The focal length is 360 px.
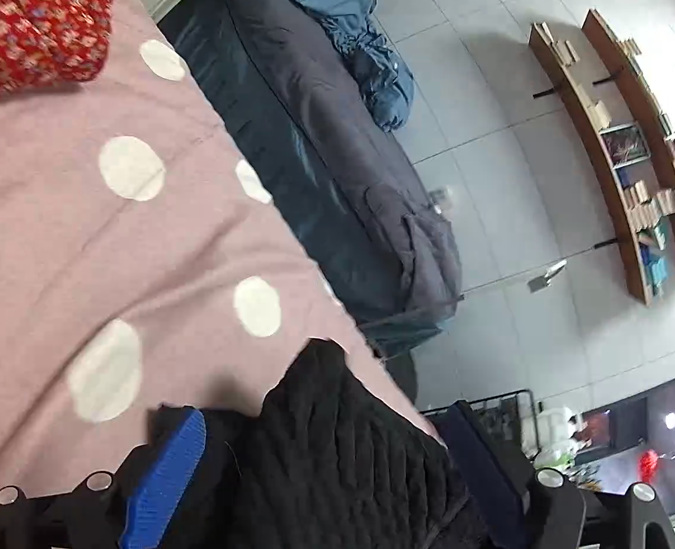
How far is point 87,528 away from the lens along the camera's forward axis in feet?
0.16

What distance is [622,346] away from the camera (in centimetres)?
123.9

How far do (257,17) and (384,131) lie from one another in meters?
0.66

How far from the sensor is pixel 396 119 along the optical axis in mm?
1319

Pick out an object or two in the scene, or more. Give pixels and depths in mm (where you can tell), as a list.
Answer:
- black quilted jacket (345, 502)
- pink polka-dot bed (32, 242): 169 mm

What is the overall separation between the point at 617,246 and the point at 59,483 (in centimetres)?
176.0

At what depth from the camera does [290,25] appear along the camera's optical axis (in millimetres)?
922

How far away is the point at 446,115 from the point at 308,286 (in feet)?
4.35

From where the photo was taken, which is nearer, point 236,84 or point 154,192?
point 154,192

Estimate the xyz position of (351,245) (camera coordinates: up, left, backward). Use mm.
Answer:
(75, -35, -921)

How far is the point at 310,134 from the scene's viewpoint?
0.91 meters

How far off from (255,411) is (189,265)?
143 millimetres

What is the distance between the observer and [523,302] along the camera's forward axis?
142.5 cm

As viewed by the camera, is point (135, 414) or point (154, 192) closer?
point (135, 414)

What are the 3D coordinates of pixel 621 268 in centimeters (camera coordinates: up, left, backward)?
(5.8, -123.4, -121.4)

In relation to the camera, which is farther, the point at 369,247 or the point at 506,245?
the point at 506,245

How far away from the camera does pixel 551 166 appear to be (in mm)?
1298

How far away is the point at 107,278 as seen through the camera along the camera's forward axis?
0.709ft
